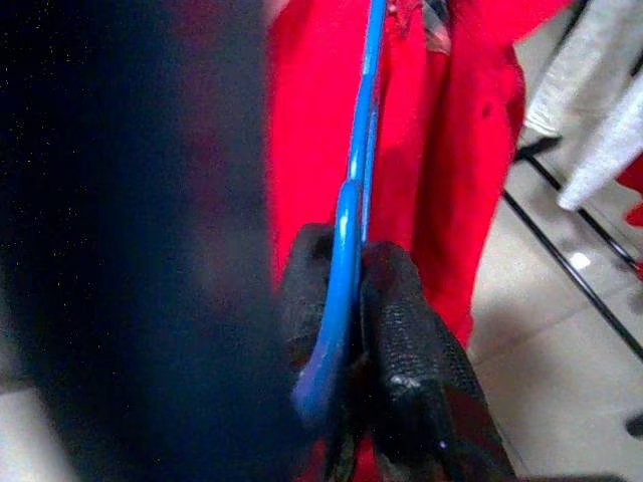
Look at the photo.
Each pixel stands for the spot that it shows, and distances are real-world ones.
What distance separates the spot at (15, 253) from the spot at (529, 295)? 0.958 metres
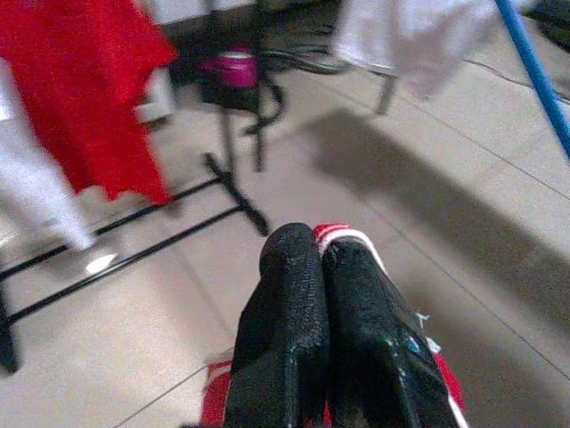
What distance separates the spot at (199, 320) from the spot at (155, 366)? 0.121 metres
